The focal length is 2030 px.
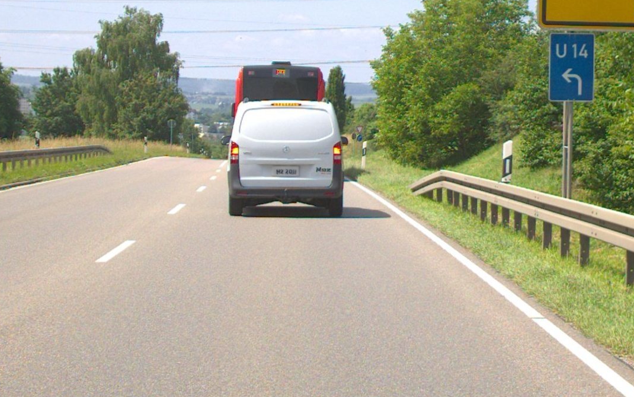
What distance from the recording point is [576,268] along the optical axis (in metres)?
19.0

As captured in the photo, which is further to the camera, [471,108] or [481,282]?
[471,108]

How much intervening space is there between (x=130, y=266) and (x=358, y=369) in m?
8.56

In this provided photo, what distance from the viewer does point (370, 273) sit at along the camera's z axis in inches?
793

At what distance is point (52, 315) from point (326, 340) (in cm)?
268

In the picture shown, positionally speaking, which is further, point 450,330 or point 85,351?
point 450,330

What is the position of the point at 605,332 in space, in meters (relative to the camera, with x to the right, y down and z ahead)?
(2.04, 0.94, 14.38)

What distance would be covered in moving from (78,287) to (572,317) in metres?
4.82

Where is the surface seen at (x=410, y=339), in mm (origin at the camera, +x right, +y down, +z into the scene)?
(655, 980, 14232)

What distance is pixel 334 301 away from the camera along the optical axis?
17.1 metres

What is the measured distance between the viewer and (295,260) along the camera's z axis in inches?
866

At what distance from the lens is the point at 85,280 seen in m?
19.1

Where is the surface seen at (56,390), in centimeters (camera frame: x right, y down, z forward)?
(-147, 107, 1149)

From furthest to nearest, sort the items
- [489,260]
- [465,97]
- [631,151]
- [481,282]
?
[465,97] → [631,151] → [489,260] → [481,282]

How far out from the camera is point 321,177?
31.7 metres

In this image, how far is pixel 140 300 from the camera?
1711cm

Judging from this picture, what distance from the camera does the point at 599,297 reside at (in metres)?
15.9

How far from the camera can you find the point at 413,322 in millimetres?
15339

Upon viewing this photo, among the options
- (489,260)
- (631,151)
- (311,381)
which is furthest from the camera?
(631,151)

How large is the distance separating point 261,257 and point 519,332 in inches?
310

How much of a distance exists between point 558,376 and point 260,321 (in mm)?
3548

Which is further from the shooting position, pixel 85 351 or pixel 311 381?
pixel 85 351

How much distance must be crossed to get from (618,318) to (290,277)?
5.47 meters
